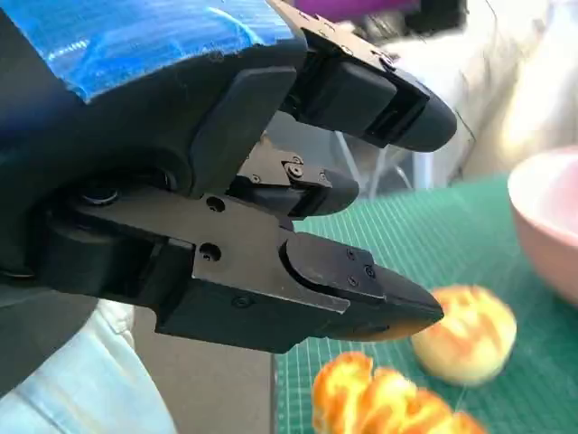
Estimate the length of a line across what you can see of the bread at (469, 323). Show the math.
True span ≈ 7.9 cm
Endpoints: (444, 379), (486, 289)
Span in pixels = sqrt((486 - 444)^2 + (379 - 289)^2) = 99 px
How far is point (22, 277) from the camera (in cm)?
6.4
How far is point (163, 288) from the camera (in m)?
0.067
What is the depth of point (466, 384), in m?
0.257
